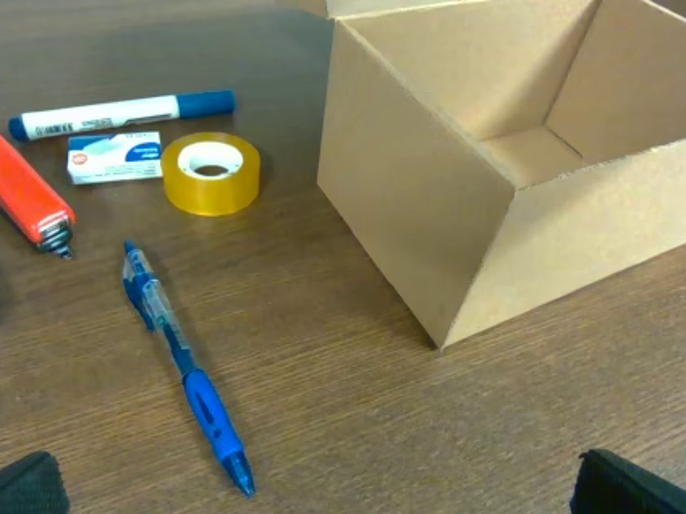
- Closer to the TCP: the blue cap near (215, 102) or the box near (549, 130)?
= blue cap
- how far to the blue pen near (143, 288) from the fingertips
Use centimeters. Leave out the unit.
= 18
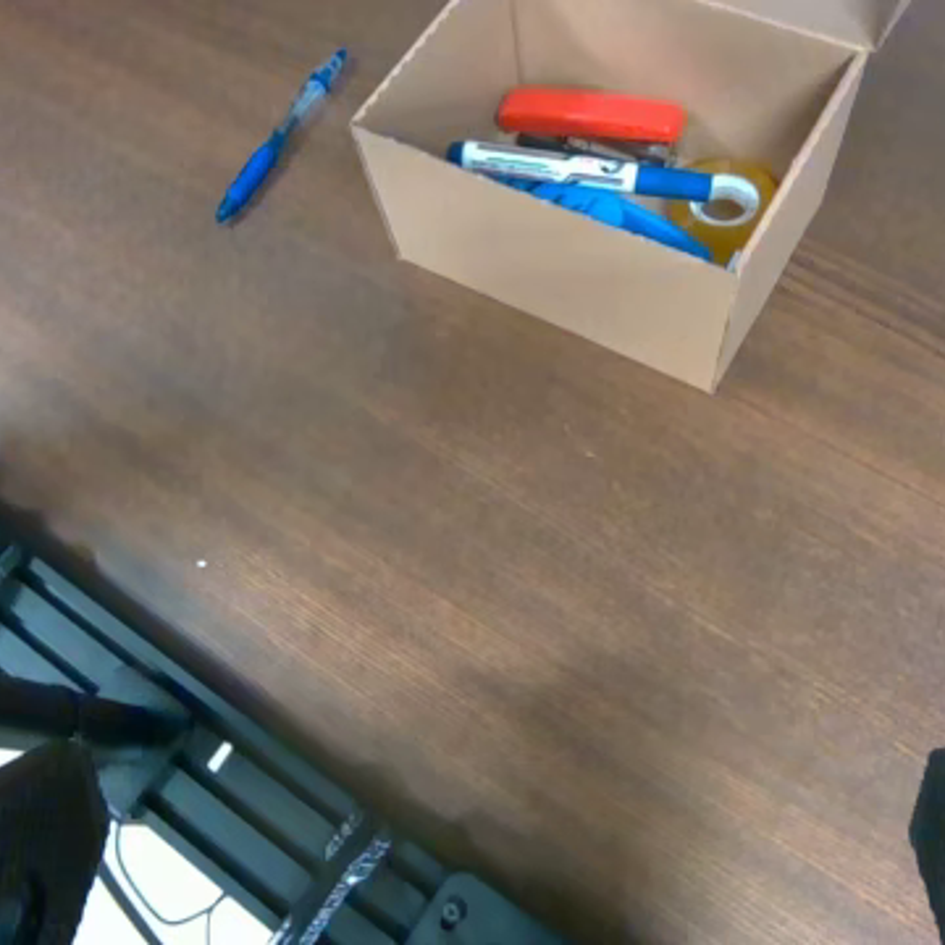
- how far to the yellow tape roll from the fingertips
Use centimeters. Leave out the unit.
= 41
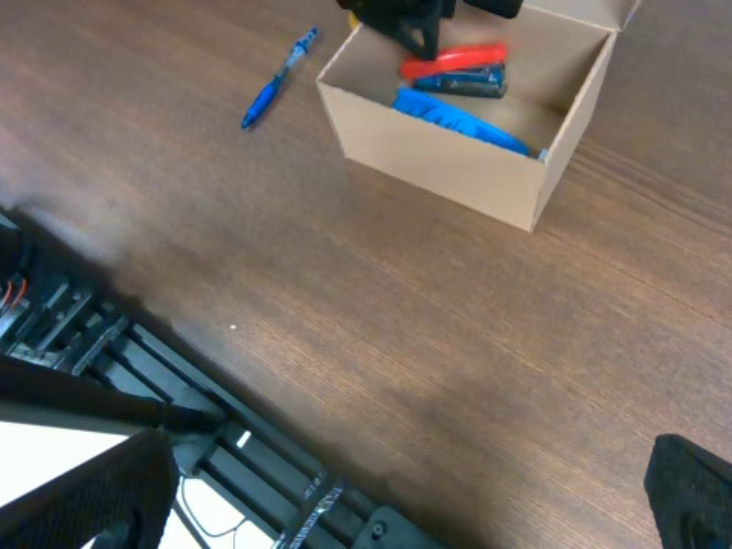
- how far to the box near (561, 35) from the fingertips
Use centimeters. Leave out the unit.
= 40
